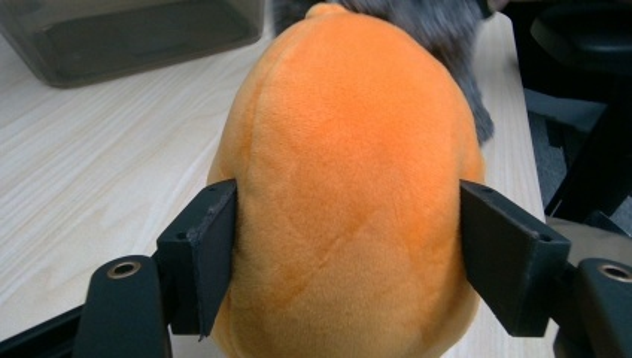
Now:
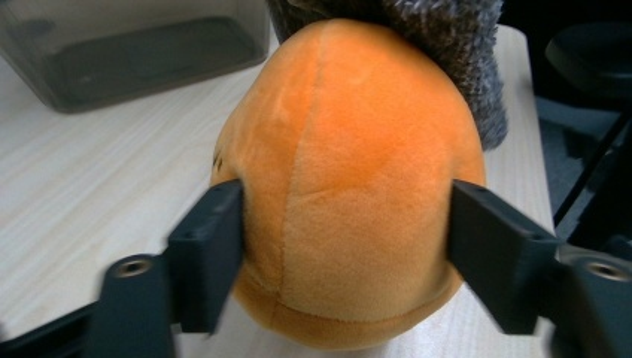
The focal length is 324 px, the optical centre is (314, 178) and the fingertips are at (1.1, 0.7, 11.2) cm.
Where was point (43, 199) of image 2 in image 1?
[44, 168]
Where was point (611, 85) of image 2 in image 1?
[591, 58]
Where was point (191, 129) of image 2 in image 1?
[189, 103]
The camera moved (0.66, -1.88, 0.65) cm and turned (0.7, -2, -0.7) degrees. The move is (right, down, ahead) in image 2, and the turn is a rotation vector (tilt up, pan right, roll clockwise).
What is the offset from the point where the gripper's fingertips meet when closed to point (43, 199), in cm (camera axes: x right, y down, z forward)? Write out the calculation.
In image 1: (44, 168)
Lens distortion: small
Without the rotation = (44, 168) rotated by (-0.7, 2, 0.7) degrees = (63, 169)
Parallax in y = 169 - 199 = -30 px
Pixels from centre = 169 - 178 = -9 px
Depth = (focal length × move down - pixels from centre × move ahead) / parallax = (324 × (-1.88) - (-9) × 0.65) / (-30) = (-609.12 - (-5.85)) / (-30) = -603.27 / (-30) = 20.1 cm
Right of the camera ≈ -17.0 cm
Down from the camera ≈ 1.3 cm
Offset = (right, down, depth) - fingertips = (-17.0, 1.3, 20.1) - (1.1, 0.7, 11.2) = (-18.1, 0.6, 8.9) cm
Would the fingertips close on that exact spot? no
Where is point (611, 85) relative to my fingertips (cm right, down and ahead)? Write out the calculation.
In image 1: (591, 58)
Lens distortion: small
Without the rotation = (591, 58) rotated by (-0.7, 2, 0.7) degrees = (611, 62)
Parallax in y = 62 - 85 = -23 px
Pixels from centre = 62 - 178 = -116 px
Depth = (focal length × move down - pixels from centre × move ahead) / parallax = (324 × (-1.88) - (-116) × 0.65) / (-23) = (-609.12 - (-75.4)) / (-23) = -533.72 / (-23) = 23.2 cm
Right of the camera ≈ 21.5 cm
Down from the camera ≈ -6.7 cm
Offset = (right, down, depth) - fingertips = (21.5, -6.7, 23.2) - (1.1, 0.7, 11.2) = (20.4, -7.4, 12.0) cm
Would the fingertips close on that exact spot? no
